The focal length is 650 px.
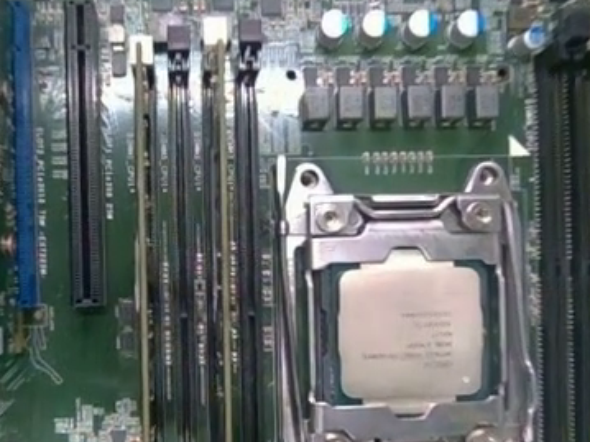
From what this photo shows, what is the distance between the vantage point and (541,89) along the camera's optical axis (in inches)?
8.55

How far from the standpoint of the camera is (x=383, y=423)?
196 mm

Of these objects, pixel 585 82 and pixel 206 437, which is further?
pixel 585 82

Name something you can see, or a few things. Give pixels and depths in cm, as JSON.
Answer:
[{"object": "processor socket", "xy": [405, 326], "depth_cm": 19.8}]

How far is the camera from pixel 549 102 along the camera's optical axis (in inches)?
8.55

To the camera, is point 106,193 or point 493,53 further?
point 493,53

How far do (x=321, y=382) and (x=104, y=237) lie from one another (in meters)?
0.08

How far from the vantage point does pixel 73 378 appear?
188mm

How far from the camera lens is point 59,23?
19.6 cm

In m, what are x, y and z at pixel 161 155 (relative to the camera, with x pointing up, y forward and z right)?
(0.020, 0.195, -0.040)

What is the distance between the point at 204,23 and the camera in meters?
0.18

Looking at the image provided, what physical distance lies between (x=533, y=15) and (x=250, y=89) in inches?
3.64

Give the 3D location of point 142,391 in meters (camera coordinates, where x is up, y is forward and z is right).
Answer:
(-0.050, 0.183, -0.045)

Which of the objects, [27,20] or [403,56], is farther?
[403,56]

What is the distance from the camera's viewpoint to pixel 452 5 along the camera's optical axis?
0.711ft

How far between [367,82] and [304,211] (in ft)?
0.14

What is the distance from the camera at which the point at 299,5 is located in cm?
20.9

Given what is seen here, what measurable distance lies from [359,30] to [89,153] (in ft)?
0.29
